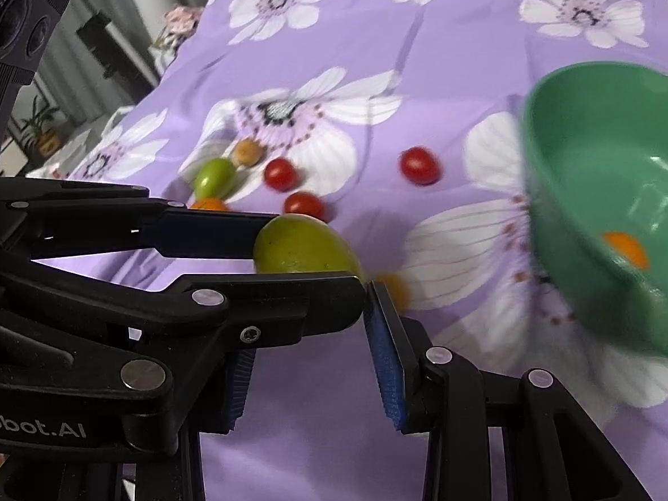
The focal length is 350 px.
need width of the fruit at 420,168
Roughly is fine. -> 3cm
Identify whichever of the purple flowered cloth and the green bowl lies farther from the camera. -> The purple flowered cloth
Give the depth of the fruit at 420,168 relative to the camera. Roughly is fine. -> 24cm
